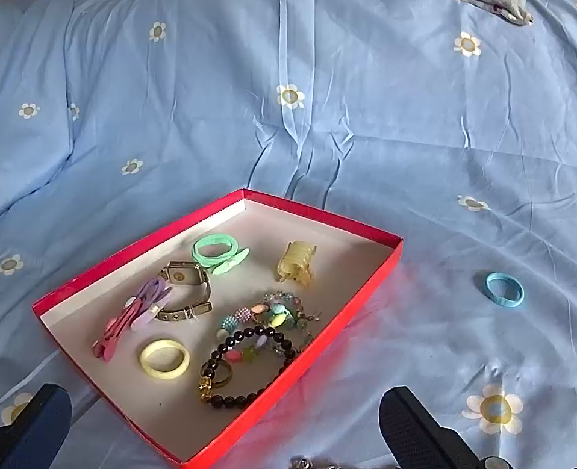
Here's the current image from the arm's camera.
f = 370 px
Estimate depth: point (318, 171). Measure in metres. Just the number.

0.561

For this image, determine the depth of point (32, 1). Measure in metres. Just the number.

0.724

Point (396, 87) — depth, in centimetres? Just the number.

55.5

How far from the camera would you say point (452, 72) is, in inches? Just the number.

20.7

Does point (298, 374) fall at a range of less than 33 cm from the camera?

Yes.

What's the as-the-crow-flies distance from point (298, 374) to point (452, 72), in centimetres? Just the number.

53.4

